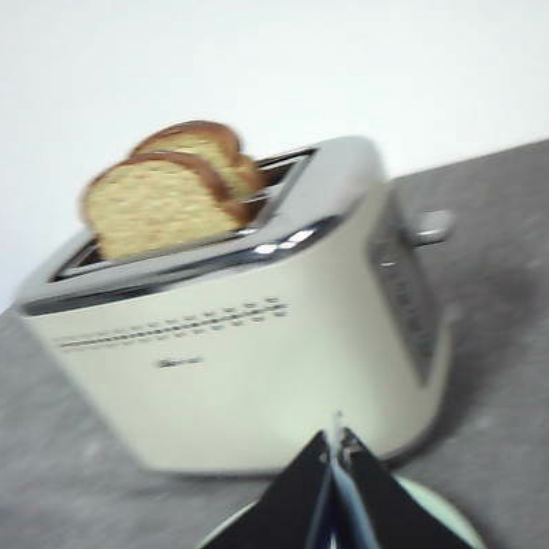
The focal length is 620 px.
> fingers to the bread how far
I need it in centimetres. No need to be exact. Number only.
26
